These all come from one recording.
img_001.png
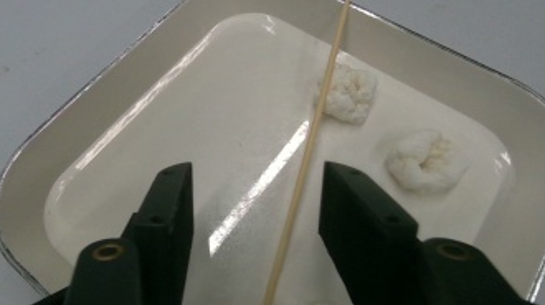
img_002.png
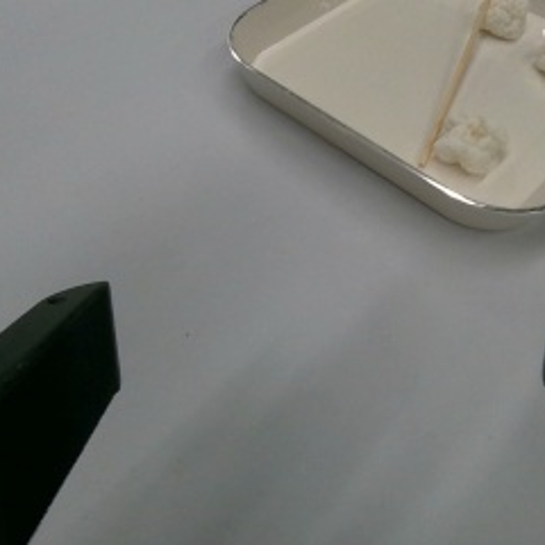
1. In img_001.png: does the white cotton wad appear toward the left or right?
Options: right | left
right
